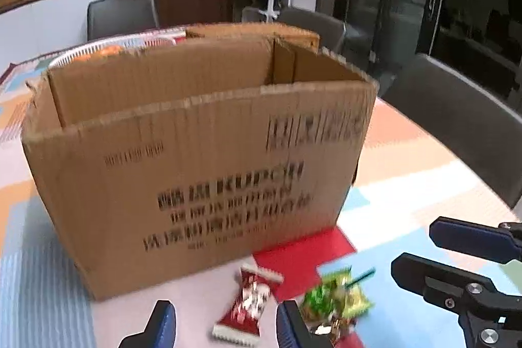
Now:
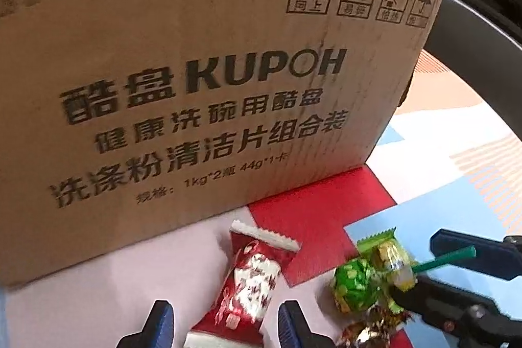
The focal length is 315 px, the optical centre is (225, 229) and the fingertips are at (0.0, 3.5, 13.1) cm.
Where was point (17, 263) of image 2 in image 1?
[110, 284]
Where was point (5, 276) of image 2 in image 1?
[99, 292]
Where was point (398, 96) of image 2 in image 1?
[349, 181]
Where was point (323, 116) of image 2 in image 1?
[294, 200]
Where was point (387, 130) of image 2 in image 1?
[351, 200]
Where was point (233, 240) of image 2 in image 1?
[242, 274]
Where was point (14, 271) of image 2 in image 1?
[106, 288]
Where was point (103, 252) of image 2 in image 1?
[165, 279]
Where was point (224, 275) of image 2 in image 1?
[236, 294]
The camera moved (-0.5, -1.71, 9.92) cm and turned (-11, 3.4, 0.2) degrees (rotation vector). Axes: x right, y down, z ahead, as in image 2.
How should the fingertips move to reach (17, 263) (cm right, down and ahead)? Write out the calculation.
Same point in image 1: (110, 284)
Lens distortion: too large to triangulate
Depth: about 12.1 cm
Right of the camera: about -9.6 cm
Down from the camera: about 1.6 cm
From the fingertips = (right, down, depth) - fingertips = (-9.6, 1.6, 12.1) - (0.0, 3.5, 13.1) = (-9.6, -1.9, -1.0) cm
Between the fingers? no
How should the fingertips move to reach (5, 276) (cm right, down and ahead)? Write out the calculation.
Same point in image 1: (99, 292)
Lens distortion: too large to triangulate
Depth: about 12.4 cm
Right of the camera: about -10.7 cm
Down from the camera: about 2.3 cm
From the fingertips = (right, down, depth) - fingertips = (-10.7, 2.3, 12.4) - (0.0, 3.5, 13.1) = (-10.7, -1.2, -0.7) cm
Between the fingers? no
